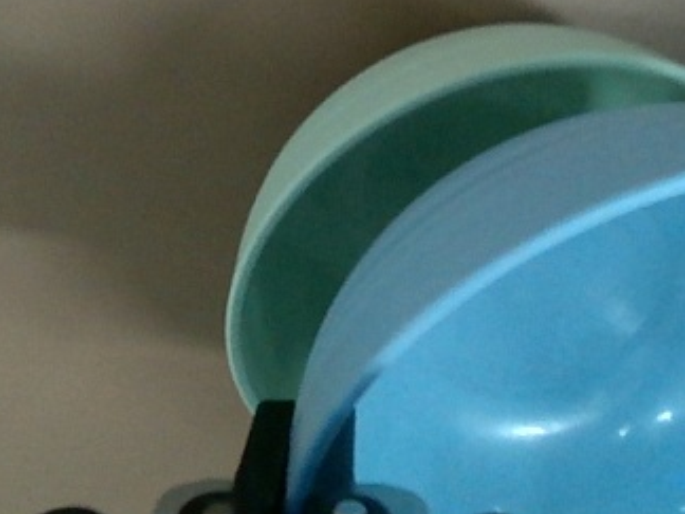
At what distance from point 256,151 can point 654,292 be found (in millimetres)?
103

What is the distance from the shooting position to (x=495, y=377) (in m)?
0.195

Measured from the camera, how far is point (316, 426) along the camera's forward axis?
12.7 centimetres

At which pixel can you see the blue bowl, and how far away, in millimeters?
(667, 373), 193 millimeters

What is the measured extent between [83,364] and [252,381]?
0.255 ft

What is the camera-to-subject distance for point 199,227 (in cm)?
22.5

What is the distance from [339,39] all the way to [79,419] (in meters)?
0.151

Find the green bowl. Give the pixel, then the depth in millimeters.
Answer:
[371,163], 204 millimeters

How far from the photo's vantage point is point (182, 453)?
0.283 meters

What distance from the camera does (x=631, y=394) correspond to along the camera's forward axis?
0.197 metres

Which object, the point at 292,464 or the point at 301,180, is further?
the point at 301,180

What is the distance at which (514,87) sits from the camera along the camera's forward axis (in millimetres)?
192

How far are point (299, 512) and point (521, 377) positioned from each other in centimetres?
8.2

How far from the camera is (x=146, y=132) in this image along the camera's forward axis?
0.669 ft

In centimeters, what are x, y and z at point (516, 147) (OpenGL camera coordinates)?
(2.9, 1.8, -13.4)

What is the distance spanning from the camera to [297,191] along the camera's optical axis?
0.544 feet

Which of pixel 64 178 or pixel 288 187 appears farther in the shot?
pixel 64 178

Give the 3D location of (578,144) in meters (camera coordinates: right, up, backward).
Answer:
(0.036, 0.017, -0.124)

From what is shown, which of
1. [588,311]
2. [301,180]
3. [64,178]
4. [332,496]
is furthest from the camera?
[64,178]
